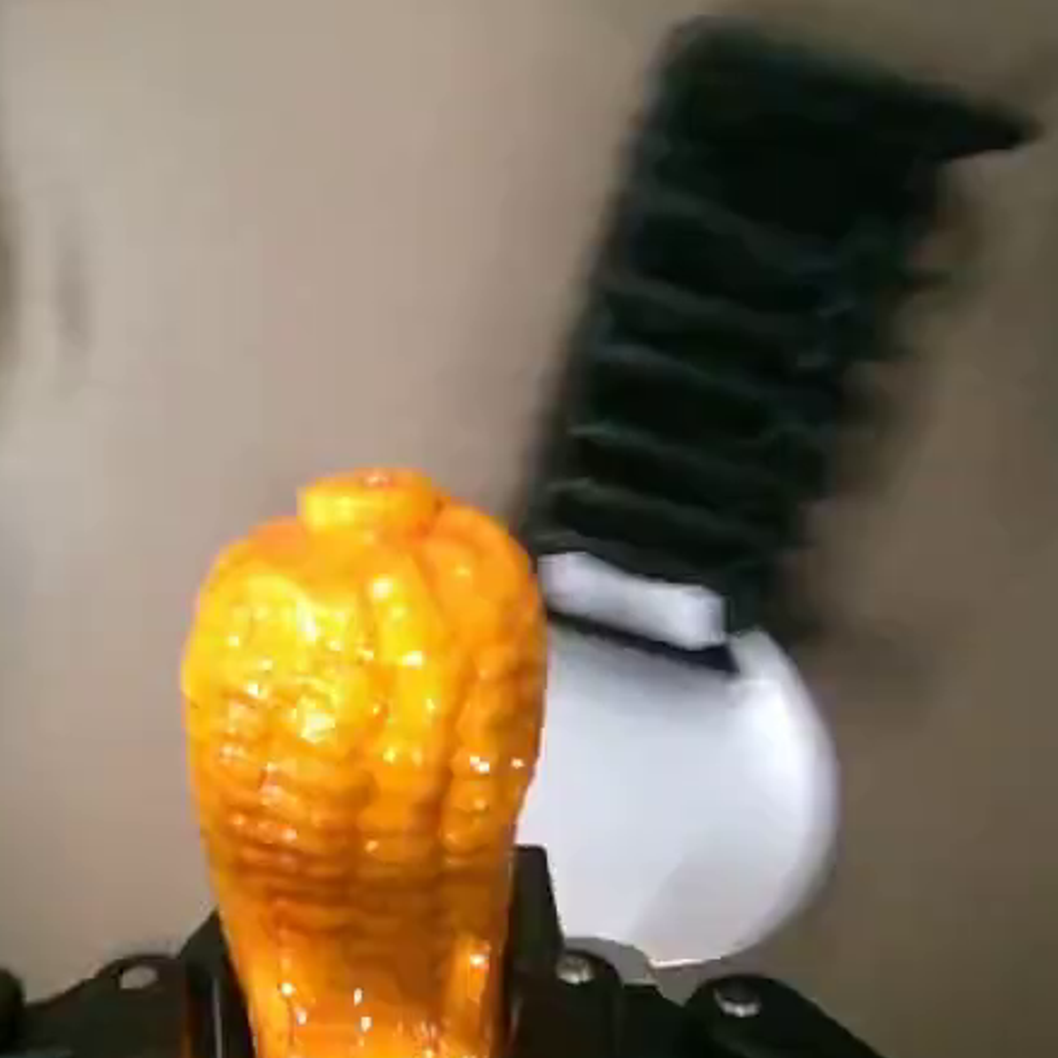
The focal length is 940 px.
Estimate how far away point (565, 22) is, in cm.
36.3
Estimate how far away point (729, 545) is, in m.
0.413
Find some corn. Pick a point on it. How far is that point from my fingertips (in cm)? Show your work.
Where the fingertips would meet: at (402, 885), depth ≈ 15.6 cm
Corn: at (367, 748), depth ≈ 11.3 cm
Ahead = object depth - fingertip depth = 11.3 - 15.6 = -4.3 cm
Right of the fingertips ≈ -0.2 cm
Down from the fingertips ≈ -3.2 cm
Straight-line distance = sqrt(ahead^2 + right^2 + down^2) = sqrt((-4.3)^2 + (-0.2)^2 + (-3.2)^2) = 5.4 cm
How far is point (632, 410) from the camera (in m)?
0.399
